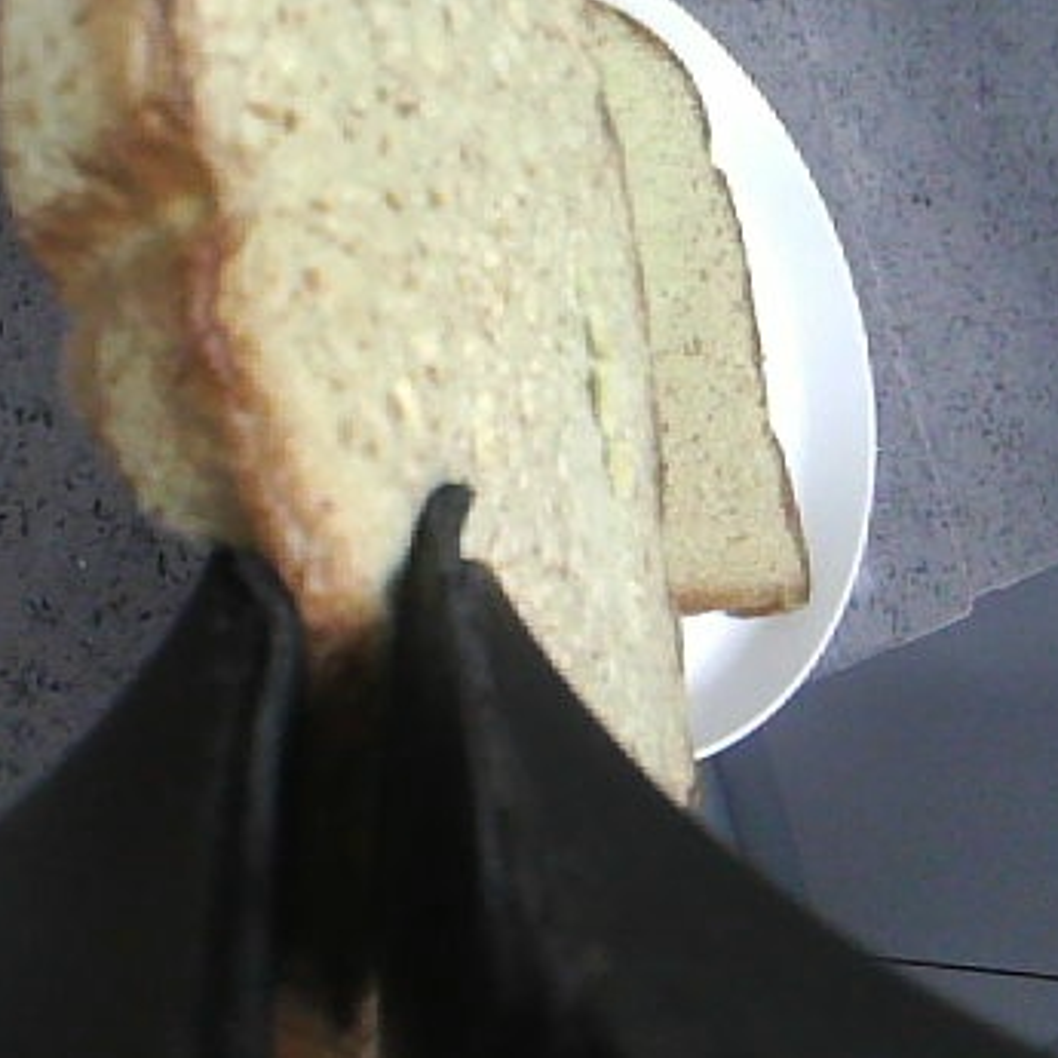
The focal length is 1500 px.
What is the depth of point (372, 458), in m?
0.115
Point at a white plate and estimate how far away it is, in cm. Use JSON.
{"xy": [746, 667], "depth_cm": 33.2}
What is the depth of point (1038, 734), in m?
1.108
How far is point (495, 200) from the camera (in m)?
0.137
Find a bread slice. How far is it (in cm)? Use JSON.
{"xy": [734, 535], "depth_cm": 32.7}
